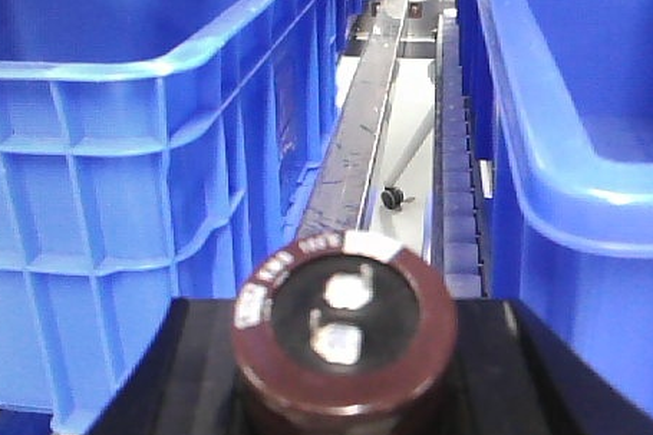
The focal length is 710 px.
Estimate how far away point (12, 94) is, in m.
0.236
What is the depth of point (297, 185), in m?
0.489
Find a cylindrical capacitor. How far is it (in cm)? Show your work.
Location: (343, 332)
Edge pixels: (243, 378), (441, 378)
Size in pixels = 441 − 243 = 198 px
Real size ≈ 2.4 cm
Distance from the camera = focal length × real size / size in pixels = 710 × 2.4 / 198 = 8.6 cm
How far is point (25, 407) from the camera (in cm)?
30.9
